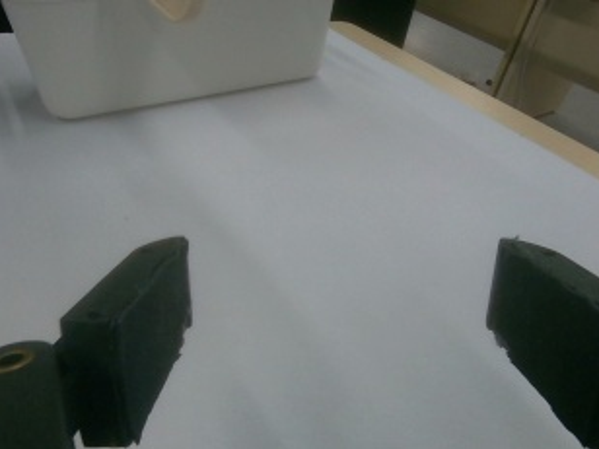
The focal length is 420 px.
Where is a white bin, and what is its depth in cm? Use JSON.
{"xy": [121, 53], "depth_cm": 31.9}
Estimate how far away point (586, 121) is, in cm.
203.3
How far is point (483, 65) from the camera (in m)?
2.338
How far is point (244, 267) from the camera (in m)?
0.244
